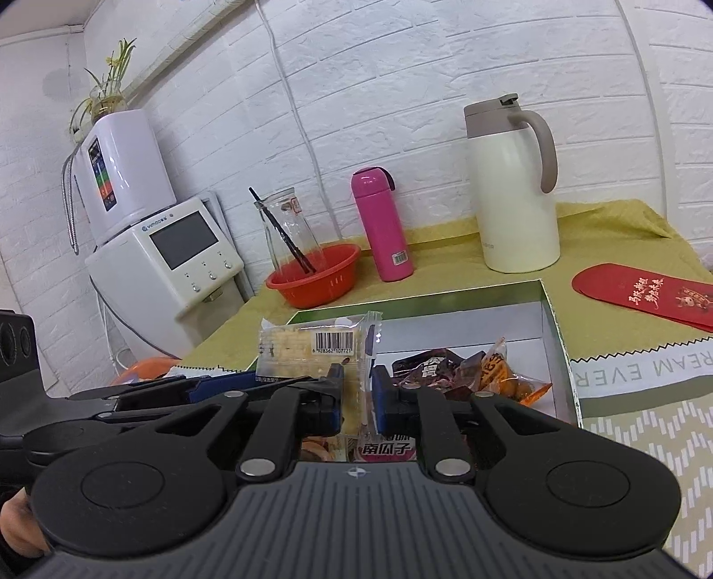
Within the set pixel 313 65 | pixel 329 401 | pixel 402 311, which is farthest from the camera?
pixel 313 65

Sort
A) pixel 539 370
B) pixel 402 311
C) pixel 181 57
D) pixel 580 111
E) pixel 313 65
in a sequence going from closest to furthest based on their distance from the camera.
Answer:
pixel 539 370 < pixel 402 311 < pixel 580 111 < pixel 313 65 < pixel 181 57

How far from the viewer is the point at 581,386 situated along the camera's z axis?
0.229 m

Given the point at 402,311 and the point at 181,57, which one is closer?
the point at 402,311

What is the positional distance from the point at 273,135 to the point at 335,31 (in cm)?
25.6

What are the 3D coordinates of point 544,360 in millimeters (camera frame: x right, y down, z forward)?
(177, 68, 276)

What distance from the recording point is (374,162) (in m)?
0.589

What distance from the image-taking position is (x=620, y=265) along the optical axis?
355 mm

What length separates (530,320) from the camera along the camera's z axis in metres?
0.300

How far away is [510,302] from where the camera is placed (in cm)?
30.0

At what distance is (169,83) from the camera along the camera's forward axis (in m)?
0.647

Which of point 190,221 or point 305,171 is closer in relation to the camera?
point 305,171

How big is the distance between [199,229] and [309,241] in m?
0.318

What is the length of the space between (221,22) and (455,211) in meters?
0.679

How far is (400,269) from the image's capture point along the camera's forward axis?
0.574 metres

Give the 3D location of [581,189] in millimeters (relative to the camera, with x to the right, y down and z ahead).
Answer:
(387, -175, 464)

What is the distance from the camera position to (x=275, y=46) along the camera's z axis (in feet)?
1.740

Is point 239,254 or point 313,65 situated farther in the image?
point 239,254

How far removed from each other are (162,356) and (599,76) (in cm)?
114.2

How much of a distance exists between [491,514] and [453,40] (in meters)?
0.613

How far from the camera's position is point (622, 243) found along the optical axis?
1.348 feet

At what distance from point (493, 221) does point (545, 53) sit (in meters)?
0.320

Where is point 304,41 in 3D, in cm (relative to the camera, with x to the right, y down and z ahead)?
(-10.5, -48.3, 51.0)
